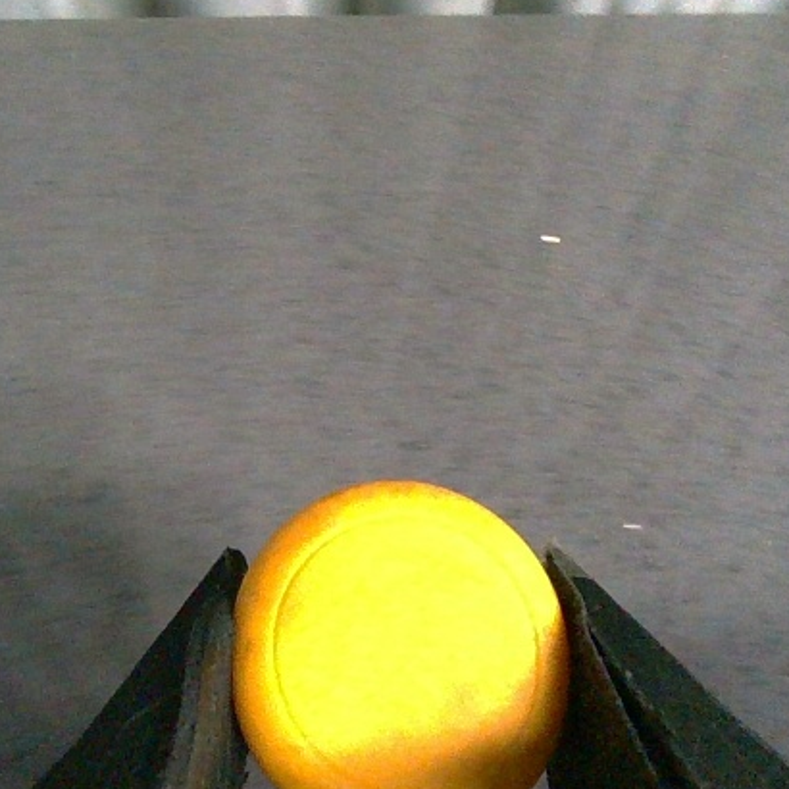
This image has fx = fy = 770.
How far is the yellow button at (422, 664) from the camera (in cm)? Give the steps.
True size ≈ 3.5 cm
Endpoints: (235, 664), (566, 664)
Apparent size = 566 − 235 = 331 px
Distance from the camera = focal length × true size ÷ apparent size = 770 × 3.5 ÷ 331 = 8.1 cm
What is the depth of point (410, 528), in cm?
8.5
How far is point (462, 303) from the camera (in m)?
0.350
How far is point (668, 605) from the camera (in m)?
0.262
